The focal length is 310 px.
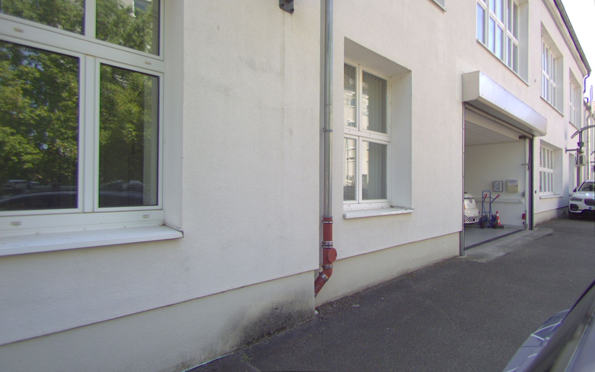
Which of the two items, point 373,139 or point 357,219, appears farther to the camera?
point 373,139

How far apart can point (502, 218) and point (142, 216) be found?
12.3 metres

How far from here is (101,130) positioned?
2.46 m

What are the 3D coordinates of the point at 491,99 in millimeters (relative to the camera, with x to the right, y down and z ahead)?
(4225, -1706, 6551)

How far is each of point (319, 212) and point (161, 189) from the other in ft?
5.83

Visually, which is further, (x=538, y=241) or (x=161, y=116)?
(x=538, y=241)

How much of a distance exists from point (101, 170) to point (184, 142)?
0.70 metres

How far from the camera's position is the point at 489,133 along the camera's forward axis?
9903mm

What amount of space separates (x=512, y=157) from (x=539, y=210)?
6.83 feet

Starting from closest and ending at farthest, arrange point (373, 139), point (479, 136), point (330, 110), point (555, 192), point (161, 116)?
1. point (161, 116)
2. point (330, 110)
3. point (373, 139)
4. point (479, 136)
5. point (555, 192)

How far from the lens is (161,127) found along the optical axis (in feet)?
8.92

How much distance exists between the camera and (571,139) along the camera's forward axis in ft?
51.1

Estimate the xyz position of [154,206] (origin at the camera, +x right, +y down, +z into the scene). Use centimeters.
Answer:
(-122, 20, 270)

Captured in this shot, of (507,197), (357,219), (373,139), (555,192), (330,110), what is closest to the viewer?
(330,110)

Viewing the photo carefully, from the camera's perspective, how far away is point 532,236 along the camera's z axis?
8982 millimetres

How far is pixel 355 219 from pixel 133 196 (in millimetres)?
2724

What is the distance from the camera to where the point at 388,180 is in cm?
546

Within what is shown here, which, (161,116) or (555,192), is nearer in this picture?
(161,116)

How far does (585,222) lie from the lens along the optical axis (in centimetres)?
1179

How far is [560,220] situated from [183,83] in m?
15.1

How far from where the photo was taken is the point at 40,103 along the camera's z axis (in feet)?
19.3

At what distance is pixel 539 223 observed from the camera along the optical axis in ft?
36.7

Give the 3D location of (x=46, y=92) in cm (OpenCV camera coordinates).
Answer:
(-475, -167, 592)
